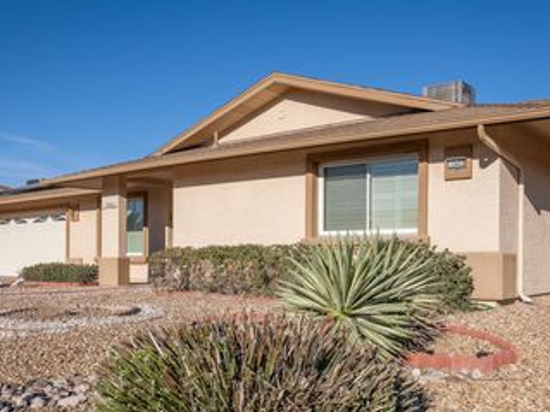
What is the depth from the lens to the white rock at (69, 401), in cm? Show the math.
Edges: (57, 404), (86, 398)
Physical size parallel to the image plane ≈ 23.8 cm
Size in the image = √((86 − 57)² + (404 − 398)²) = 30 px
Focal length ≈ 610 px
Depth = focal length × physical size ÷ size in the image = 610 × 23.8 ÷ 30 = 483.9 cm
